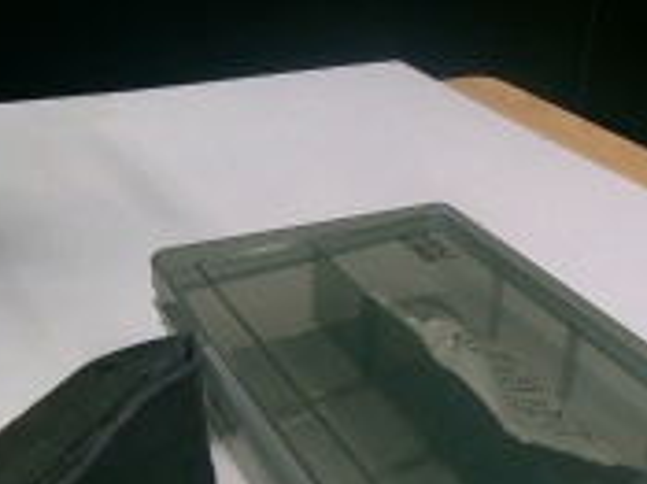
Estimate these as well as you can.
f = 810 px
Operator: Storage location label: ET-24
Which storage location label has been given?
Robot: ET-24
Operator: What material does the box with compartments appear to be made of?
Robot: It seems to be made of translucent grey plastic.
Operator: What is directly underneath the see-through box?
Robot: A flat white surface
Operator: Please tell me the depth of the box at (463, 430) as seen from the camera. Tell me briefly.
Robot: Somewhere near 10.4 in.
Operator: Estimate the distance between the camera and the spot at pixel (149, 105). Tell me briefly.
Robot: I'd estimate 23.8 in.
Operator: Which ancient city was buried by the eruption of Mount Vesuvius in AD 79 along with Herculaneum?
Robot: Pompeii was buried by the eruption along with Herculaneum.
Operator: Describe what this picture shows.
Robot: A translucent grey compartment box with a pale printed packet inside sits on a white surface, with a wooden edge behind it and a dark gripper finger at the lower left.
